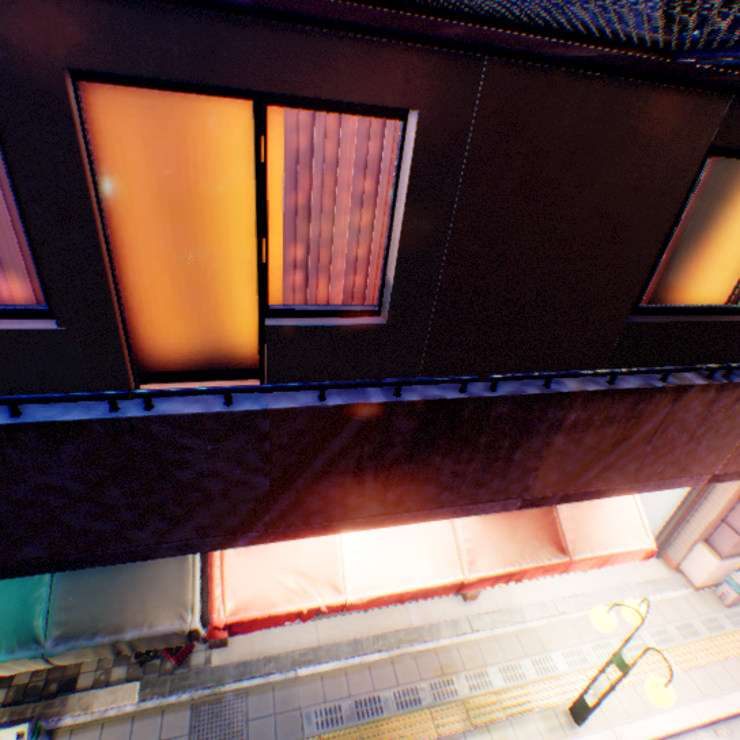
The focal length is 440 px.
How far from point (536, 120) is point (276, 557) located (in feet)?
14.7

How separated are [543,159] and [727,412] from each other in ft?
8.23

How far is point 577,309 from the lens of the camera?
4.33m

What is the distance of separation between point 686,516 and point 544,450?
21.9 ft

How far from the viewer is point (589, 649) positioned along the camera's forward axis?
22.6 feet

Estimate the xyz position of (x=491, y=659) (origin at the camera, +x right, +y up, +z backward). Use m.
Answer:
(1.83, -4.35, -6.59)

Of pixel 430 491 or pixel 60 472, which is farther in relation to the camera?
pixel 430 491

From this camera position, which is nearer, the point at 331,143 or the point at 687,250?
the point at 331,143

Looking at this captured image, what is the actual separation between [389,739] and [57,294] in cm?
637

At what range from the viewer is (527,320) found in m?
4.24

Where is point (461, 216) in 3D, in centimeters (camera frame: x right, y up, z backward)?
(73, 123, -351)

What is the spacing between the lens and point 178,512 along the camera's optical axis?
268 centimetres

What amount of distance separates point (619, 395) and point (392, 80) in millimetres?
2650

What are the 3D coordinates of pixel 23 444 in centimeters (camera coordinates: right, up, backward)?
(-175, -37, -217)

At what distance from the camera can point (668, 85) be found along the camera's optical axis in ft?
10.8

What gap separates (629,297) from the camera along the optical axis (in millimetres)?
4407

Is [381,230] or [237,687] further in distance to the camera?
[237,687]

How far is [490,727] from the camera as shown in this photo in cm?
586

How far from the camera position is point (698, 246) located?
5099mm

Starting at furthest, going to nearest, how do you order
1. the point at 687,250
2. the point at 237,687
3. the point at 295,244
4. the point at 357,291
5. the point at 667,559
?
1. the point at 667,559
2. the point at 237,687
3. the point at 687,250
4. the point at 357,291
5. the point at 295,244

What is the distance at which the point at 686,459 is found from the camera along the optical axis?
12.5ft

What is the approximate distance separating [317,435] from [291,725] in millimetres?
5190

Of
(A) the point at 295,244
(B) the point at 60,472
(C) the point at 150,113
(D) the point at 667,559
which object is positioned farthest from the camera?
(D) the point at 667,559
